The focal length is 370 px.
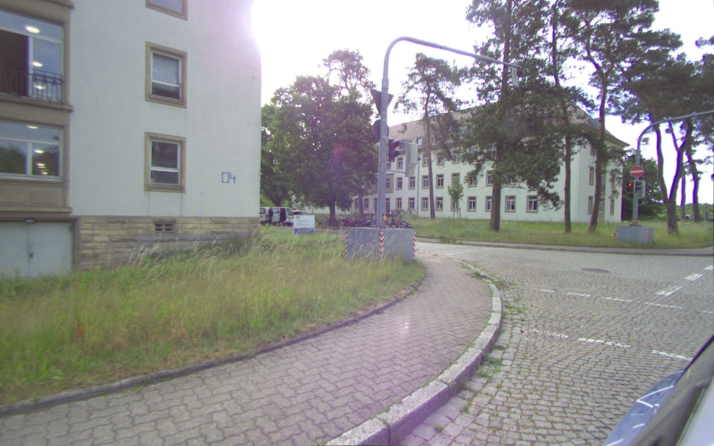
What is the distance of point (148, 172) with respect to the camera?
14.8 meters

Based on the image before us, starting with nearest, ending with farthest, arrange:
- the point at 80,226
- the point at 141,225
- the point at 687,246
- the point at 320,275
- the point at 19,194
the point at 320,275, the point at 19,194, the point at 80,226, the point at 141,225, the point at 687,246

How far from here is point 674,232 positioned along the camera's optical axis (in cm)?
2378

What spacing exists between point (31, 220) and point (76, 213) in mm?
1270

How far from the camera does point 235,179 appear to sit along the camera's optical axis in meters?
17.0

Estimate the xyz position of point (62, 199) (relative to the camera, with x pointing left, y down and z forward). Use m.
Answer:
(10.26, -0.66, 13.07)

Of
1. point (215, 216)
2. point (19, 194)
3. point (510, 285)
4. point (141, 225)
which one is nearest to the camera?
point (510, 285)

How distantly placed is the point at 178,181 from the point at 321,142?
15.9 m

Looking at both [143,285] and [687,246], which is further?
[687,246]

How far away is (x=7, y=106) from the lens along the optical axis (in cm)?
1212

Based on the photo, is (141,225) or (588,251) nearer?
(141,225)

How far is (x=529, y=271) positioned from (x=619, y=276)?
213cm

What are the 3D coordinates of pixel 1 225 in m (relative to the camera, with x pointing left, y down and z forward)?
(11.76, 0.21, 12.37)

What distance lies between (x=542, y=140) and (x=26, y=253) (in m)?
27.3

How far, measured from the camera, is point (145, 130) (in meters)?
14.6

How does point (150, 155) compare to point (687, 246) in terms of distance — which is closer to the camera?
point (150, 155)

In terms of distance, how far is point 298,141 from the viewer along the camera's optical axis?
95.1ft

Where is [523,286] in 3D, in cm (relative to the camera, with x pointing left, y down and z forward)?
(-402, 153, 865)

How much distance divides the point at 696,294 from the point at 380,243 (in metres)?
6.48

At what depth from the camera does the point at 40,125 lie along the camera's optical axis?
12.8m

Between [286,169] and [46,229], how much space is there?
18129mm

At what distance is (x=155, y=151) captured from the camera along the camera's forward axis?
17.7 m

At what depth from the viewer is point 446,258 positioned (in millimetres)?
12791
